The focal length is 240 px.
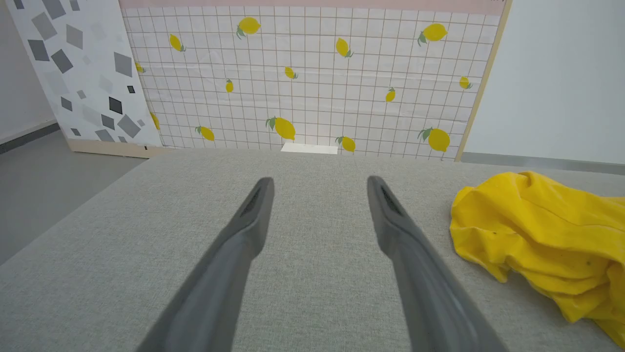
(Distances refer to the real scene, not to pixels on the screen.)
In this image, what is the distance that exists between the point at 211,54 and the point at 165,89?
0.250 metres

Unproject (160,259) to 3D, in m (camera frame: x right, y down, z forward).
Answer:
(-0.145, 0.089, 0.226)

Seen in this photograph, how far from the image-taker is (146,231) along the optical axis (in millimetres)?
258

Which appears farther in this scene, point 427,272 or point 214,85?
point 214,85

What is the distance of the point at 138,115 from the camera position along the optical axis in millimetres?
981

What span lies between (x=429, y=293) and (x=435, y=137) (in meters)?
0.926

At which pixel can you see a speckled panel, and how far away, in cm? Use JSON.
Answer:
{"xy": [83, 73], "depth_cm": 91.4}

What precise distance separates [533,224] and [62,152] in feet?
5.673

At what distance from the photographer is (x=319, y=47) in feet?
2.535

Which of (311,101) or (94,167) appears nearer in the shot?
(311,101)

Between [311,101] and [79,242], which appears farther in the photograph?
[311,101]

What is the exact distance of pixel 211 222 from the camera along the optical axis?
267mm

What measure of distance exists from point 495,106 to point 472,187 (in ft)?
3.021

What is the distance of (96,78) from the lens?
92.1cm

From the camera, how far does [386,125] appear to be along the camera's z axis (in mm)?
872

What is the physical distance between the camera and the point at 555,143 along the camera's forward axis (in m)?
0.977

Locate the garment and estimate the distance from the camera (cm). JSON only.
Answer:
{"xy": [537, 230], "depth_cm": 19.6}

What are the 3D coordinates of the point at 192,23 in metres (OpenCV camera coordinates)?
(-0.395, -0.482, 0.783)

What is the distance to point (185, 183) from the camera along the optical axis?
341mm

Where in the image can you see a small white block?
(309,148)
